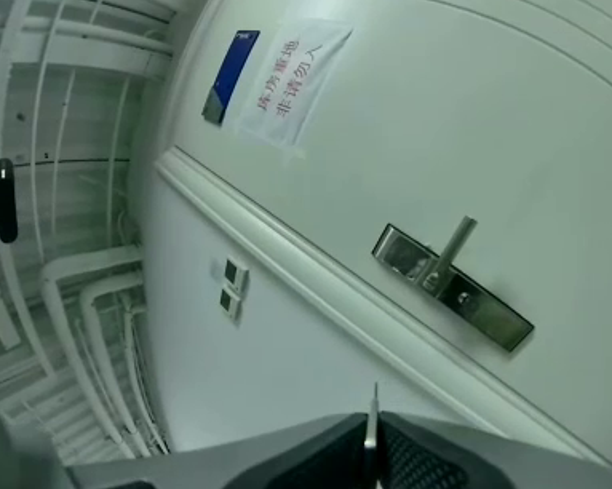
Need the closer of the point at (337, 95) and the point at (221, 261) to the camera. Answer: The point at (337, 95).
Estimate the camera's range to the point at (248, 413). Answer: Roughly 33.9 in.
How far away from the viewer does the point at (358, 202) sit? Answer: Roughly 18.6 in.
